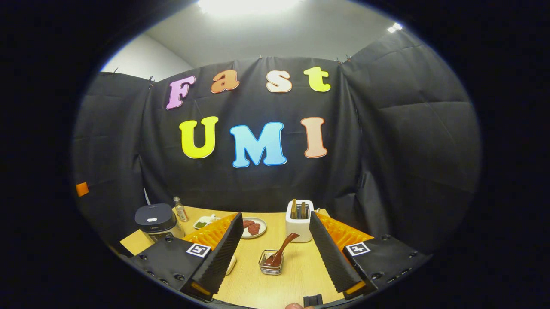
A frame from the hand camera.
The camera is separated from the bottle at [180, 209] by 61.5 cm.
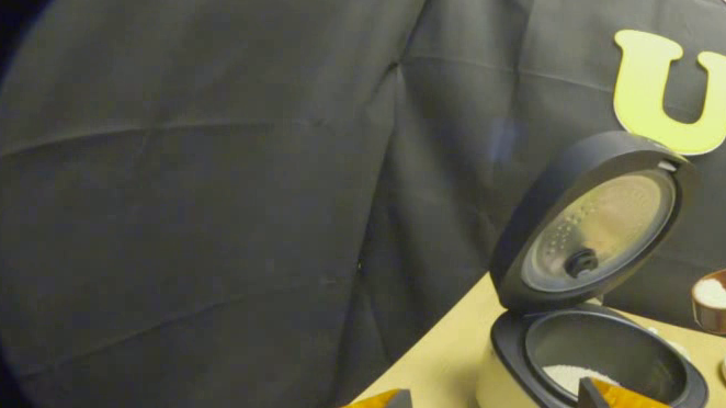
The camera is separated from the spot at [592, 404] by 9.1 cm.
